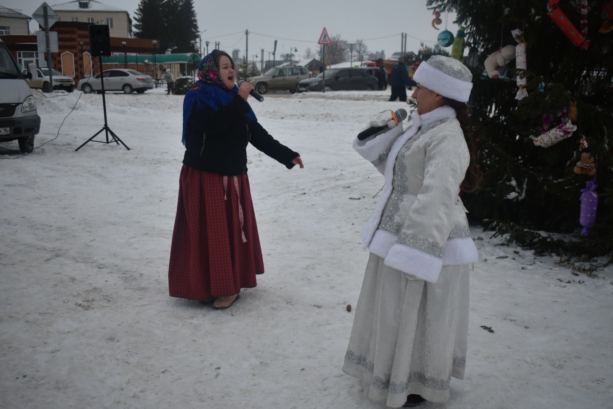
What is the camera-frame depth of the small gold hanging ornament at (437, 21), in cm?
506.2
